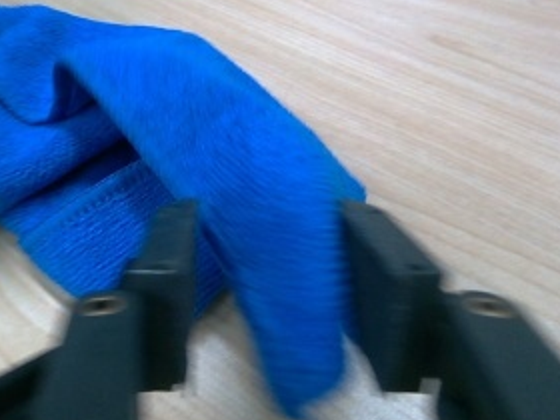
Input: Depth-wise, which is further back, the surface at <289, 401> or the surface at <137, 131>?
Options: the surface at <289, 401> | the surface at <137, 131>
Output: the surface at <137, 131>
Input: Depth of the surface at <251, 25> from the viewer?
Options: 9.3 in | 18.5 in
Output: 9.3 in
Input: How far away does the surface at <409, 39> sit from the point where this was shot?
Options: 32.1 in | 16.9 in | 8.9 in
Output: 8.9 in
Input: For the surface at <179, 255> and the surface at <31, 81>, which is farther from the camera?
Options: the surface at <31, 81> | the surface at <179, 255>
Output: the surface at <31, 81>
